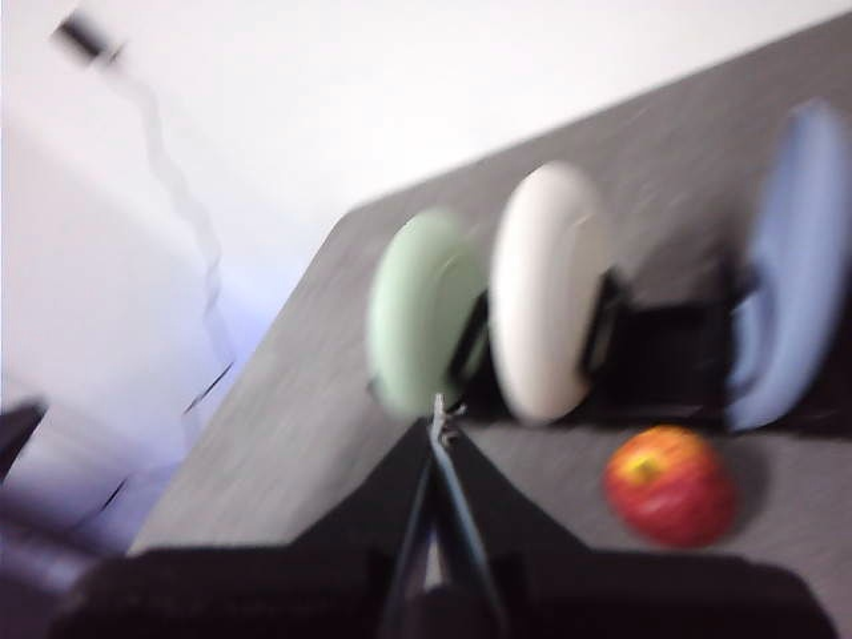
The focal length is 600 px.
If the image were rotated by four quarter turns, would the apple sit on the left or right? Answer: Right.
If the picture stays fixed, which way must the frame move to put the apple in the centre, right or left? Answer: Right.
